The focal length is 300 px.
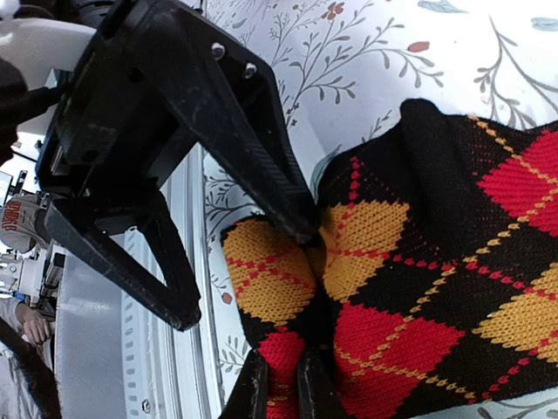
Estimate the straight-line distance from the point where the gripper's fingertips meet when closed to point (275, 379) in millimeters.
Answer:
20

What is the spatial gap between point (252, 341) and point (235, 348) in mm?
54

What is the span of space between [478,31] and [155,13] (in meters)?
0.128

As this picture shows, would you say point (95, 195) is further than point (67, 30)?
Yes

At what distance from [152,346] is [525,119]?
239 mm

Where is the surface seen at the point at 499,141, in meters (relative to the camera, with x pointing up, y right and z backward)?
(0.020, 0.066, -0.071)

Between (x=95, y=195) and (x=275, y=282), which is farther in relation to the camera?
(x=95, y=195)

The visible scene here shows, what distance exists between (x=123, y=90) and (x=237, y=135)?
1.87 inches

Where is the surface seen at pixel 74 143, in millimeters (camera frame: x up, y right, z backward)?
(23, -73, -86)

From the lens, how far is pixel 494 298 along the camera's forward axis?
62mm

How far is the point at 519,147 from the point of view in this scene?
2.65 inches

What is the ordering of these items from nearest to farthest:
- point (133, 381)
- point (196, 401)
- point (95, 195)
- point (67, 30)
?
point (67, 30)
point (95, 195)
point (196, 401)
point (133, 381)

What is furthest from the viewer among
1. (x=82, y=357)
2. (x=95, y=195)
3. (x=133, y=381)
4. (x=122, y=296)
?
(x=82, y=357)

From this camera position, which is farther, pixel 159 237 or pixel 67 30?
pixel 159 237

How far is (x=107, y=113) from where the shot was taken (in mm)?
87

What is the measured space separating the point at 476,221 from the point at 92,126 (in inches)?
4.93

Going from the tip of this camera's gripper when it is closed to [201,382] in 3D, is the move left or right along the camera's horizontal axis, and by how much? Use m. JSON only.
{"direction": "left", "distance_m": 0.044}

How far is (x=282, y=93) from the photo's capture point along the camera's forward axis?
0.171 meters

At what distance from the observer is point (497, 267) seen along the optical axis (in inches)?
2.54

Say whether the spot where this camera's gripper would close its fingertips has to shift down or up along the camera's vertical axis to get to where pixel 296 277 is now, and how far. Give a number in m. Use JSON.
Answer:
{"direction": "up", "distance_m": 0.031}

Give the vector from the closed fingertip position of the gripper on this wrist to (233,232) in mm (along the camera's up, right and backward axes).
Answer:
(44, -17, -3)

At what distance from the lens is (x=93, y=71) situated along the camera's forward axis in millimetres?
77

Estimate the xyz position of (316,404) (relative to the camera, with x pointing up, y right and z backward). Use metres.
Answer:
(-0.047, 0.009, -0.060)

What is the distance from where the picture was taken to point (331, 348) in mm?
88

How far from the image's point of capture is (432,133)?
0.272 ft

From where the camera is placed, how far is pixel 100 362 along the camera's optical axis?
0.239 metres

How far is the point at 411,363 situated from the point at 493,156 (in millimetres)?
64
